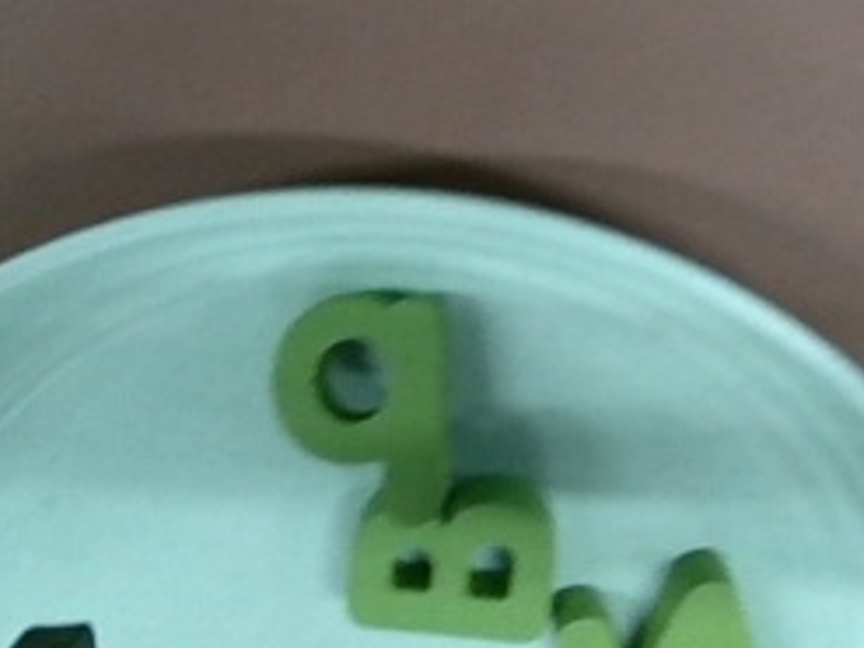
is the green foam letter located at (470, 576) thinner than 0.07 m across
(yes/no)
Yes.

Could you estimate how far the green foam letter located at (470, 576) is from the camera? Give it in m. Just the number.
0.207

